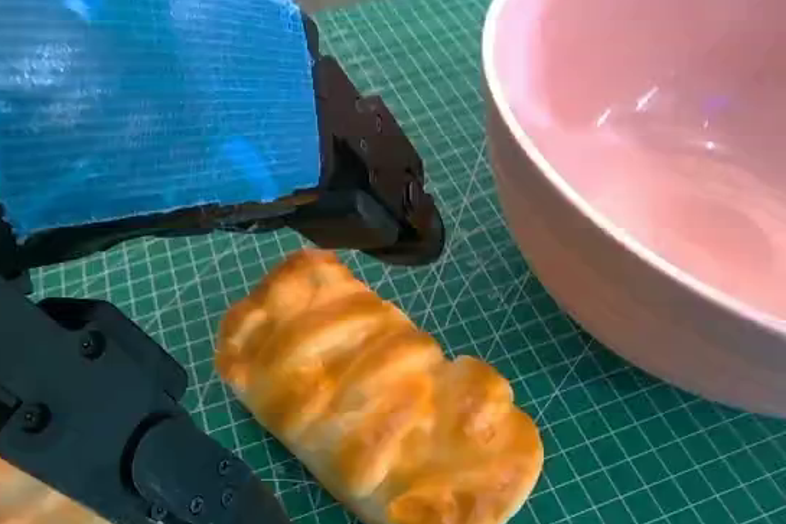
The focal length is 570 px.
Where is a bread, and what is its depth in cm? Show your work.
Position in the image: (416, 436)
Endpoints: (251, 293), (510, 515)
Size in pixels = √((510 - 251)² + (515 - 293)²) = 341 px
Actual size ≈ 10.5 cm
Distance from the camera = focal length · actual size / size in pixels = 570 · 10.5 / 341 = 17.6 cm
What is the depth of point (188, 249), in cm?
25.6
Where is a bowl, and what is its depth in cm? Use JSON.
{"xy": [633, 44], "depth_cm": 23.9}
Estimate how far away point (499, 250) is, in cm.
24.2
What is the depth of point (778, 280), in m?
0.22
